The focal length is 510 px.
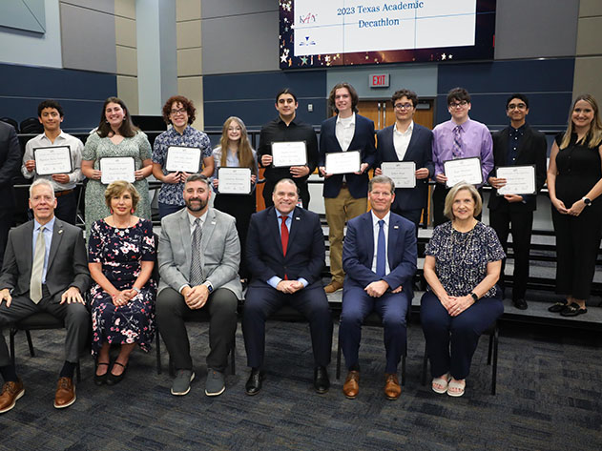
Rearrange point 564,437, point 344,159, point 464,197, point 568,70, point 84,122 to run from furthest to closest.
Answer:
point 84,122 > point 568,70 > point 344,159 > point 464,197 > point 564,437

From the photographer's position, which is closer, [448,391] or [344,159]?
[448,391]

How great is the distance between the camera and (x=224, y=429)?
2.47 meters

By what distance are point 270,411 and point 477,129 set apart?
2.39m

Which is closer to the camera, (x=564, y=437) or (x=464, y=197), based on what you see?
(x=564, y=437)

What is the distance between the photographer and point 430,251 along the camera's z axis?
3030 millimetres

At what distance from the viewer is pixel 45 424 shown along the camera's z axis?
2.48 m

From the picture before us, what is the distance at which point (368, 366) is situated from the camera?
127 inches

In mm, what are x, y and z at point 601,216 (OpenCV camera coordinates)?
(1981, -57, 3473)

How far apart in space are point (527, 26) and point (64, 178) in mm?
6116

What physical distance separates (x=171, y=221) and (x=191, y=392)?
102 cm

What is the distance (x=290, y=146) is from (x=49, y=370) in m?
2.18

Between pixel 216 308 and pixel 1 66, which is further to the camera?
pixel 1 66

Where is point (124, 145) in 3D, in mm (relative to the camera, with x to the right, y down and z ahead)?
(-1266, -575, 3595)

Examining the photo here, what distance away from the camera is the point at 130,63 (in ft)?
29.3

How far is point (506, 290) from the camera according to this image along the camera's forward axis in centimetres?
425

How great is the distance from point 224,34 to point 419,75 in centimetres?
330

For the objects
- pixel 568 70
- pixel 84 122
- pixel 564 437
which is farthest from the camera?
pixel 84 122

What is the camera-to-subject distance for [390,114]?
7.70 metres

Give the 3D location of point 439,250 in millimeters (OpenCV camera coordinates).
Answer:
(798, 144, 2995)

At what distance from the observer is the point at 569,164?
3486 millimetres

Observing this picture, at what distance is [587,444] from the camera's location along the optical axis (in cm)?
239

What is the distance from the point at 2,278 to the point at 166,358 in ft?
3.64
